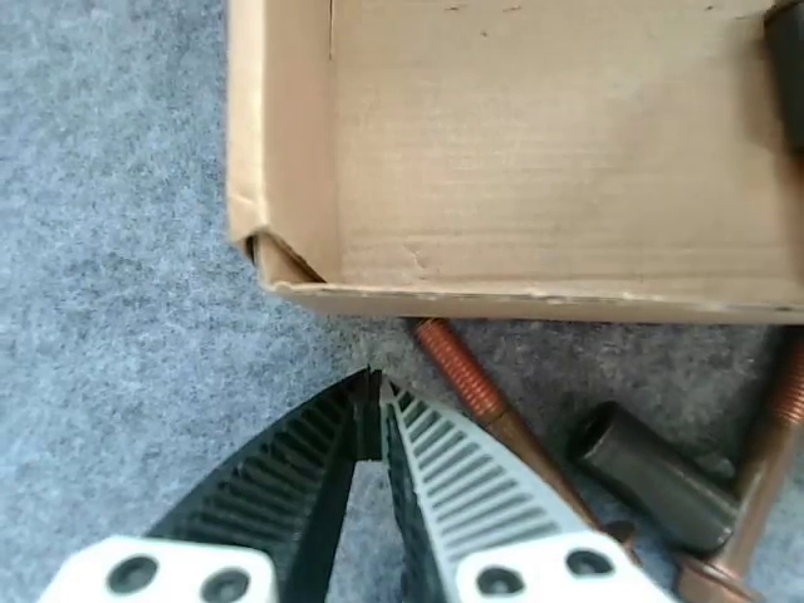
Prompt: How wide should I open the fingers to get around the black sleeve at (655, 478), in centimetres?
Response: approx. 1.5 cm

Prompt: What's the range from the camera to the copper bolt at (471, 376), in centimetres?
Response: approx. 12.9 cm

Prompt: What's the distance from my viewpoint to the black sleeve at (655, 478), in centimetres?
Response: approx. 12.3 cm

